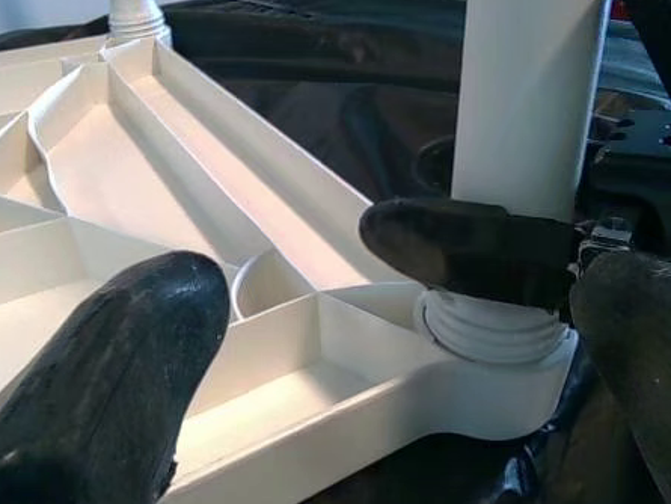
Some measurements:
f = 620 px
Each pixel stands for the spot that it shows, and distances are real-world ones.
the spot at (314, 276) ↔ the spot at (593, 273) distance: 17.7 centimeters.
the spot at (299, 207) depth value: 30.7 centimeters.
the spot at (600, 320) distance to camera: 9.3 centimeters.
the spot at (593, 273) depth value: 9.5 centimeters.
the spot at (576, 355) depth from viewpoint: 23.0 centimeters.
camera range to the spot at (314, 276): 26.5 centimeters.
